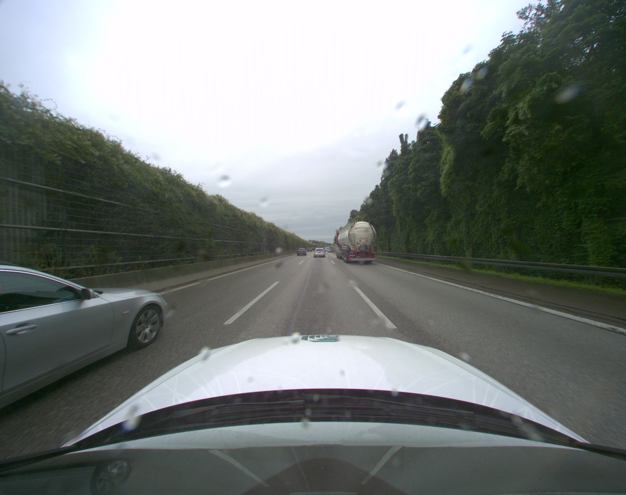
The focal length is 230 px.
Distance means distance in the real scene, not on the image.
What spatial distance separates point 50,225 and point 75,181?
4.52 ft

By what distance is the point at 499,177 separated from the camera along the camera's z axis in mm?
12908

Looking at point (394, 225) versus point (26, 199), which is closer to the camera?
point (26, 199)

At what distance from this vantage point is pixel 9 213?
17.4ft

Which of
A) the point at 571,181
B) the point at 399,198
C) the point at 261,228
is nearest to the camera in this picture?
the point at 571,181

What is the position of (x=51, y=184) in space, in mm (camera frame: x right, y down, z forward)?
(-7099, -1619, 6262)

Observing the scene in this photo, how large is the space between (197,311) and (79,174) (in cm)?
555

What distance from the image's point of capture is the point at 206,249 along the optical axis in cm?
1334

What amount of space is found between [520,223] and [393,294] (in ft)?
34.4

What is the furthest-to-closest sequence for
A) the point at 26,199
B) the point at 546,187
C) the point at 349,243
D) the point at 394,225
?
the point at 394,225 → the point at 349,243 → the point at 546,187 → the point at 26,199

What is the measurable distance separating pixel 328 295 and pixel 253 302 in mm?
2322

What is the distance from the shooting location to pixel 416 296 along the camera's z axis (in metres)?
7.06

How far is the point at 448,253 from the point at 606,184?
1271 cm

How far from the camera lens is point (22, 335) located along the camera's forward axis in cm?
216

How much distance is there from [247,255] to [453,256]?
17626mm

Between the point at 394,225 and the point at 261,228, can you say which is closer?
the point at 261,228

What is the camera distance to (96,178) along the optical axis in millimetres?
7102

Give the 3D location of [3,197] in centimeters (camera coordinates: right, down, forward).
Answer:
(-695, -105, 518)

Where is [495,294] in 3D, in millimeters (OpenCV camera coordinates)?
(5488, 1480, 7207)

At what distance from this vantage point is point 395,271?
13988 millimetres

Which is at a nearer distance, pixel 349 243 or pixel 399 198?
pixel 349 243

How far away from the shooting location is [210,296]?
24.7ft

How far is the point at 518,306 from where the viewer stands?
574cm
